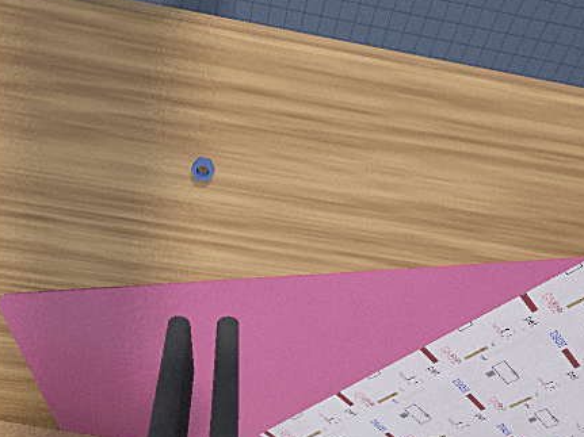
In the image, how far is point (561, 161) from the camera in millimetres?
249

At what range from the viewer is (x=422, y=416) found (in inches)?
13.48

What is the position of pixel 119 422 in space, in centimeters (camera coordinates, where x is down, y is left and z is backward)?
(14.6, 12.2, -32.7)

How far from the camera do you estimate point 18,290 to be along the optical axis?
10.36 inches

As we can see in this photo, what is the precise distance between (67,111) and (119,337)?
0.140 metres

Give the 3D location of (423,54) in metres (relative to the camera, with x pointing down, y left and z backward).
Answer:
(-0.340, -0.271, -1.099)

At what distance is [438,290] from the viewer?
0.283 m

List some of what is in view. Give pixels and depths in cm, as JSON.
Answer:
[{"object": "nut", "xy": [201, 175], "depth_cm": 23.3}]

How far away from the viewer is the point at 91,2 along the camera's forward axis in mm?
199

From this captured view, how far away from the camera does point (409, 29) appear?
1.070 metres

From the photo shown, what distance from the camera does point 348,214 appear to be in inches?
10.03

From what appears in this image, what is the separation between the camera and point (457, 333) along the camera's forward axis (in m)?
0.302
